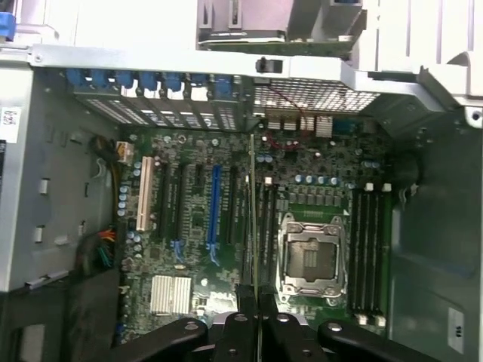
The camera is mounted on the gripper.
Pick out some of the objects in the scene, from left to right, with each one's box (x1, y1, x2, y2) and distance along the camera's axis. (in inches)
- metal computer case: [0, 45, 483, 360]; 8.7 in
- green motherboard: [118, 118, 391, 342]; 13.7 in
- white expansion slot: [137, 157, 154, 232]; 13.5 in
- silver heatsink: [150, 275, 191, 315]; 13.4 in
- black memory slot: [157, 164, 171, 238]; 13.9 in
- black memory slot: [173, 164, 188, 240]; 13.7 in
- blue expansion slot: [206, 165, 222, 266]; 13.6 in
- black memory slot: [225, 166, 238, 244]; 13.6 in
- black memory slot: [240, 185, 252, 284]; 13.5 in
- black memory slot: [259, 187, 270, 267]; 13.7 in
- black memory slot: [264, 185, 278, 284]; 13.7 in
- silver CPU socket: [279, 213, 346, 300]; 13.5 in
- black memory slot: [348, 190, 361, 312]; 13.6 in
- black memory slot: [357, 192, 371, 311]; 13.5 in
- black memory slot: [365, 192, 379, 311]; 13.5 in
- black memory slot: [374, 193, 390, 314]; 13.5 in

